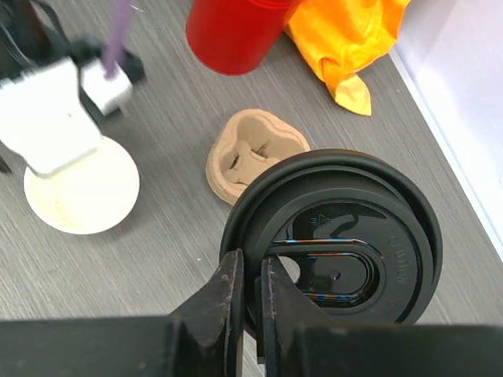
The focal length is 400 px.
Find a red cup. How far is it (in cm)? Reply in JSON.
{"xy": [235, 20], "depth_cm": 39.8}
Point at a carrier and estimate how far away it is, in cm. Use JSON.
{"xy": [256, 156], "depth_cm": 46.3}
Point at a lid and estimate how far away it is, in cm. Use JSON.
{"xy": [341, 247], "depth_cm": 14.0}
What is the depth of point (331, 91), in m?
0.518
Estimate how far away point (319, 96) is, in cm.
54.0
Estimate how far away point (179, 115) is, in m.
0.464
